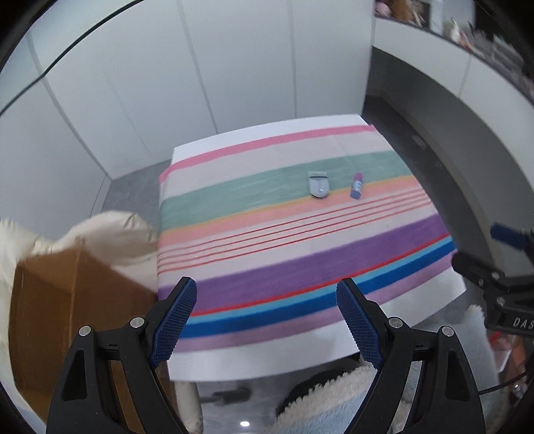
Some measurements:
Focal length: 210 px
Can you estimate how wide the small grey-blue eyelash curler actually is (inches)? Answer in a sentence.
I'd say 1.5 in.
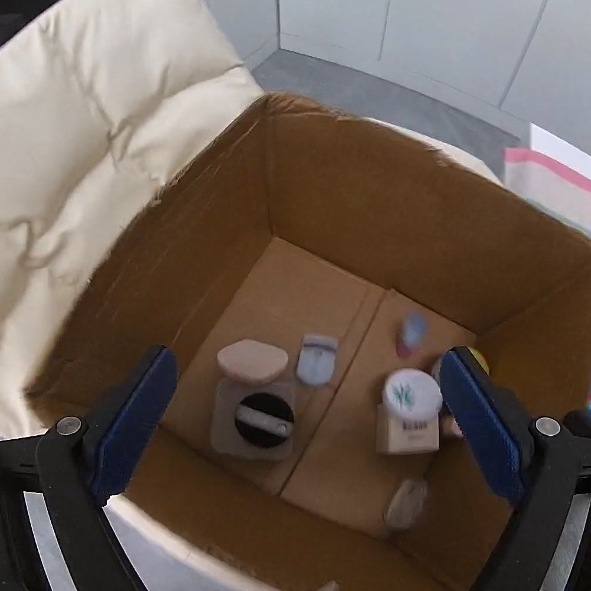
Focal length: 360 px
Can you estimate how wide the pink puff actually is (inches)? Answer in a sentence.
I'd say 2.6 in.
